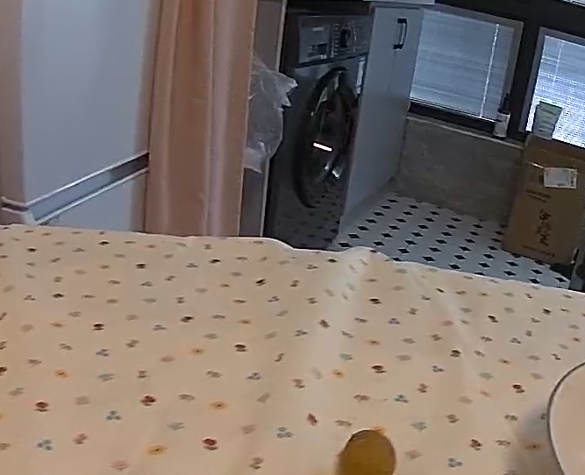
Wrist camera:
**What's the straight distance from pixel 135,195 over to pixel 477,0? Give it in m. No need to be exact.**
2.0

**From this vantage point, how far off is pixel 478,194? Give it in m. No need to be exact.**
2.7

**What's the 3D distance pixel 478,194 to pixel 482,8? Give it in m. No need to be exact.**
0.8

**What is the direct line distance between pixel 581,26 and pixel 85,20? Give it in m. No need to be exact.**
2.2

**Who's farther from the camera here, pixel 135,195 or pixel 482,8?**
pixel 482,8

